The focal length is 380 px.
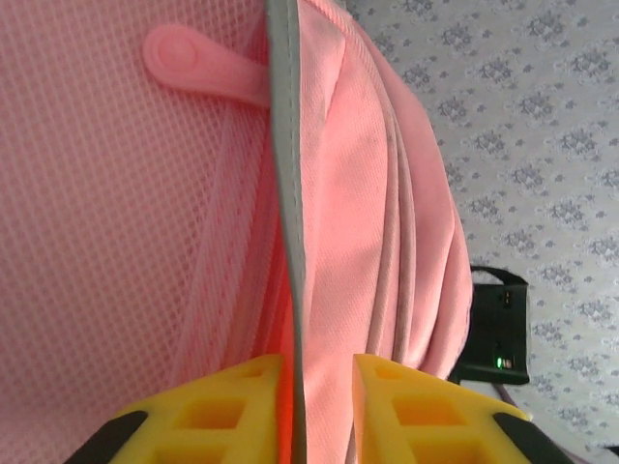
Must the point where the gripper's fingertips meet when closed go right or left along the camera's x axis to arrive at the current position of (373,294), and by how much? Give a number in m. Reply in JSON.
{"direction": "right", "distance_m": 0.021}

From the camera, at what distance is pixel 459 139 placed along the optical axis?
0.675 m

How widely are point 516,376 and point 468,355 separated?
29mm

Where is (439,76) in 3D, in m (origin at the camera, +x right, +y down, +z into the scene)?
(0.219, -0.272, 0.658)

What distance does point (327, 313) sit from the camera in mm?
128

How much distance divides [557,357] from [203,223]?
82.4 centimetres

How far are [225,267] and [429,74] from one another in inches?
26.39

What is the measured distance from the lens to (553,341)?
0.709m

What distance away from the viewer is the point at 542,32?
22.73 inches

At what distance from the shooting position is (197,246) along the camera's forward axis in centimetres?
10.1

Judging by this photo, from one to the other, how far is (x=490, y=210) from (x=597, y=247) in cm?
17.8

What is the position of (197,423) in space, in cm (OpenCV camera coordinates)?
(-2.2, 3.6, 7.0)

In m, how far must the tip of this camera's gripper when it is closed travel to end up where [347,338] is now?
0.038

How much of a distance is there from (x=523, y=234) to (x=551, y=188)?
92mm

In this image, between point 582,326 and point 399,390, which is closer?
point 399,390

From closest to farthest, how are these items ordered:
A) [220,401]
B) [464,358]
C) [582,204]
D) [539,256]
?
[220,401]
[464,358]
[582,204]
[539,256]

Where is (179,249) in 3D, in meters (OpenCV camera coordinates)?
(-0.035, 0.004, 0.098)

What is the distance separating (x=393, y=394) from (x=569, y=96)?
2.260 feet

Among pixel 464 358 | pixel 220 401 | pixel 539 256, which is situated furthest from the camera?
pixel 539 256

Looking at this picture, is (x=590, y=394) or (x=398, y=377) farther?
(x=590, y=394)

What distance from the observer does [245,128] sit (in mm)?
106

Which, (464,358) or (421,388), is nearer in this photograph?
(421,388)

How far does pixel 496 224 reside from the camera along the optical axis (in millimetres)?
692

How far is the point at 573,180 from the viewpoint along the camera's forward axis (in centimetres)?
61.9

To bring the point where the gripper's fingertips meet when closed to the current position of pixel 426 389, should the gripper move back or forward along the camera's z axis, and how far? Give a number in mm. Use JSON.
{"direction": "back", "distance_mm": 21}

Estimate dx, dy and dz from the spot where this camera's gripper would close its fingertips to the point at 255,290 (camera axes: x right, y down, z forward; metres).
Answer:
(-0.017, -0.019, 0.011)

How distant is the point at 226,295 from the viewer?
0.333 feet
